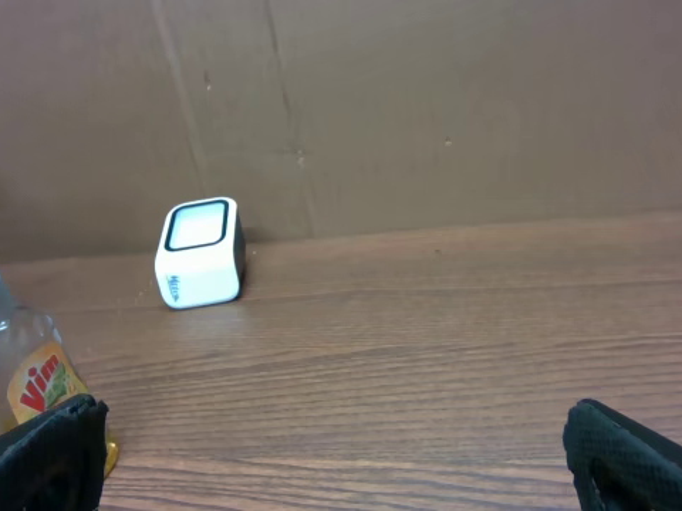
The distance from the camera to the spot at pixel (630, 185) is 56 cm.
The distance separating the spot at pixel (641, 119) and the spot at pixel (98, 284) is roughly 71 cm.
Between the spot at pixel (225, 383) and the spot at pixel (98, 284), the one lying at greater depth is the spot at pixel (98, 284).
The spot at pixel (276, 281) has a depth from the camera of 55 cm.
